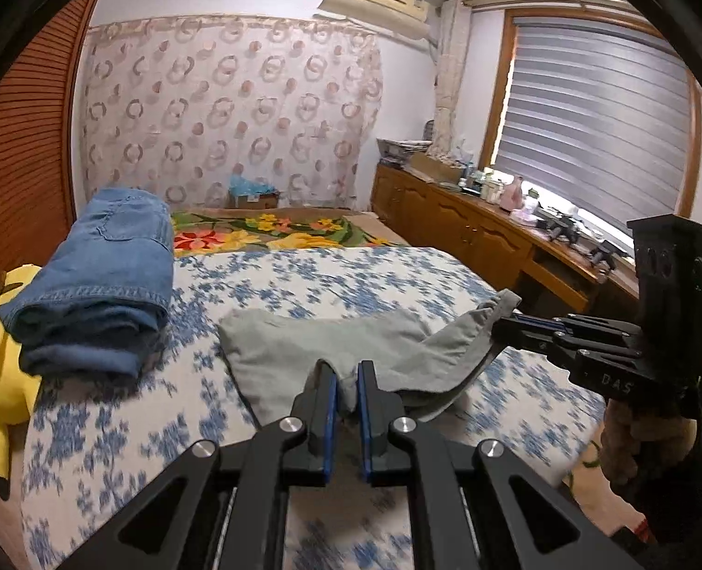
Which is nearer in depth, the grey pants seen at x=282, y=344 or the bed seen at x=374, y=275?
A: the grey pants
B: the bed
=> A
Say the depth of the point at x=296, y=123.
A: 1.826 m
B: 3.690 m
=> A
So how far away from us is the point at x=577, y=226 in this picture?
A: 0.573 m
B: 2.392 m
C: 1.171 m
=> C
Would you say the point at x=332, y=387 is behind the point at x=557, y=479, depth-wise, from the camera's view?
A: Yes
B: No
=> B
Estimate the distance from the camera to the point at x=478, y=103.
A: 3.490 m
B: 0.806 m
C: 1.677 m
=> C
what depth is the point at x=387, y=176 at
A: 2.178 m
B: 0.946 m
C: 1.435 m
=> A
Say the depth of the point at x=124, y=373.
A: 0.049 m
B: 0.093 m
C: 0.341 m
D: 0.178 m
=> D
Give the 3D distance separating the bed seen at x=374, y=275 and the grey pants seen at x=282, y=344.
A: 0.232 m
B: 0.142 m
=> A
